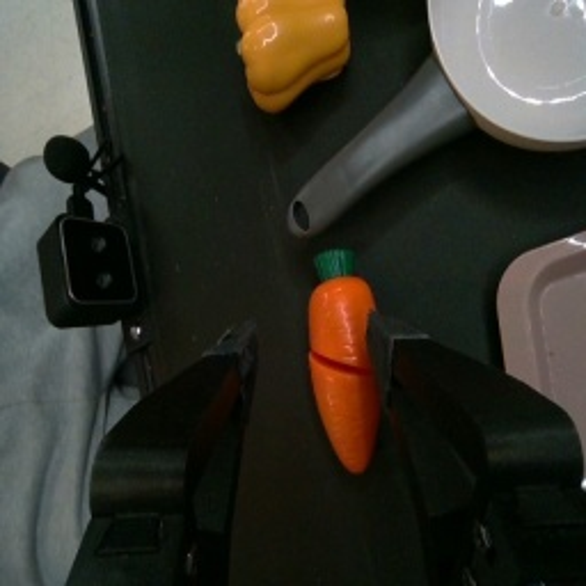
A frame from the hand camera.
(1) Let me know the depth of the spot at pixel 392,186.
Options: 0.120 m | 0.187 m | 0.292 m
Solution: 0.187 m
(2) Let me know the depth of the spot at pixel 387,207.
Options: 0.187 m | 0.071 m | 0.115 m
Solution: 0.187 m
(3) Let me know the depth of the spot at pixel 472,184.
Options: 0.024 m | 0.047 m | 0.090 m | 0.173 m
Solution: 0.173 m
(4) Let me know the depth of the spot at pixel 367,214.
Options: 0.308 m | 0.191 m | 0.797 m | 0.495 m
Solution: 0.191 m
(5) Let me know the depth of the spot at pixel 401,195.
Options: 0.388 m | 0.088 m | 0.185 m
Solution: 0.185 m
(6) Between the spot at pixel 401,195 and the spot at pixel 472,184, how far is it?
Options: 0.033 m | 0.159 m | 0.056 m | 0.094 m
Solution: 0.033 m
